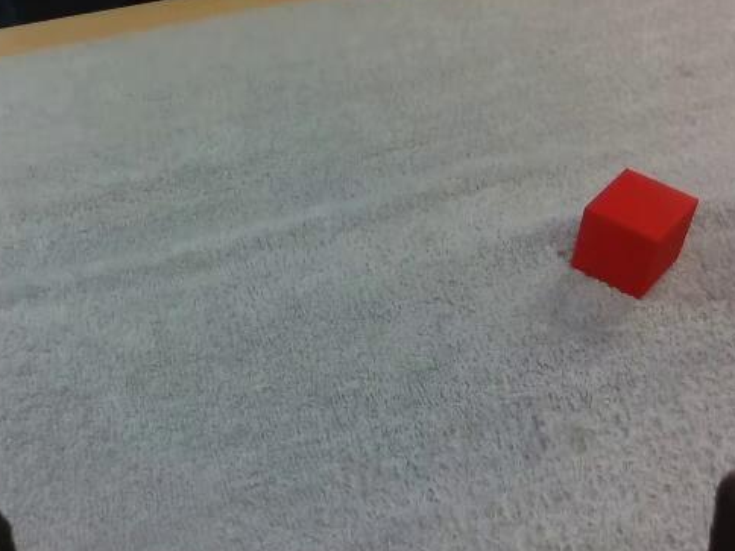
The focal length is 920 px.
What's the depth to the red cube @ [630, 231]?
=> Approximately 17.1 in.
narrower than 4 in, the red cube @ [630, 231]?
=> yes
